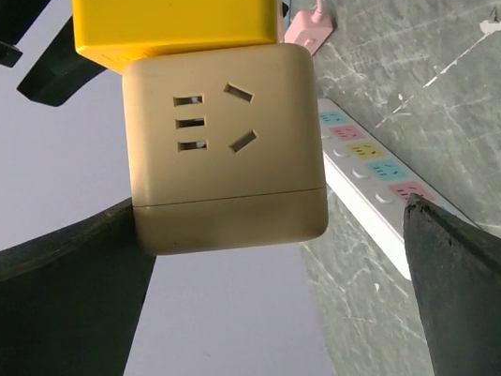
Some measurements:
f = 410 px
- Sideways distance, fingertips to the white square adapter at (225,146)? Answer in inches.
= 0.6 left
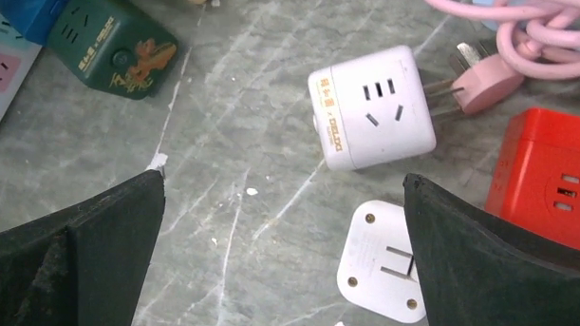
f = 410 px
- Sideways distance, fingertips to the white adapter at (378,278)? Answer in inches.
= 2.1 right
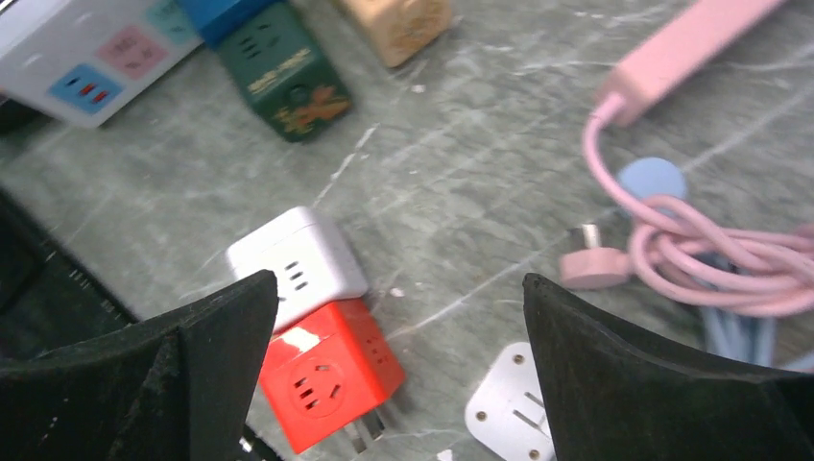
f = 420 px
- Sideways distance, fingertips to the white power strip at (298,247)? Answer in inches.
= 2.3 left
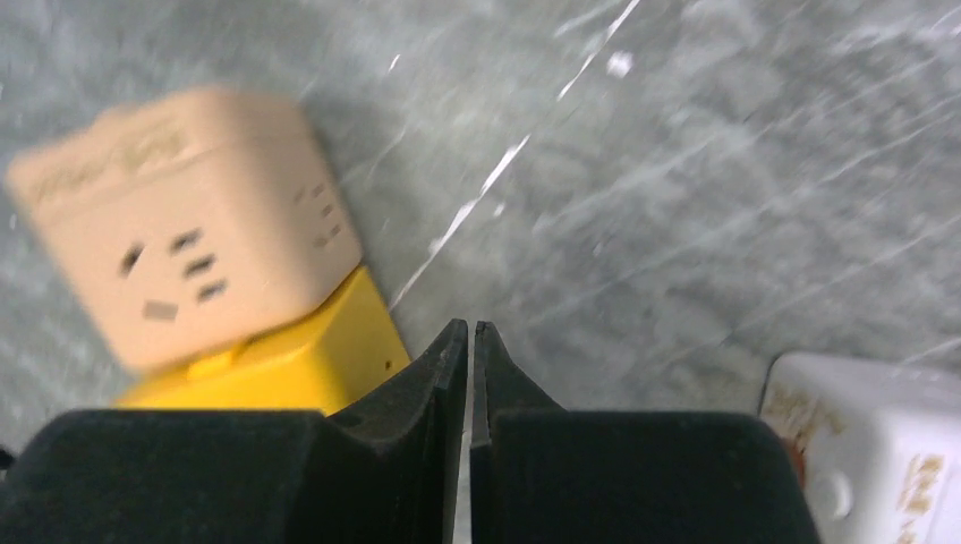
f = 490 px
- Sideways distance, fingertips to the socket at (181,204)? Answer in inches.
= 2.5 left
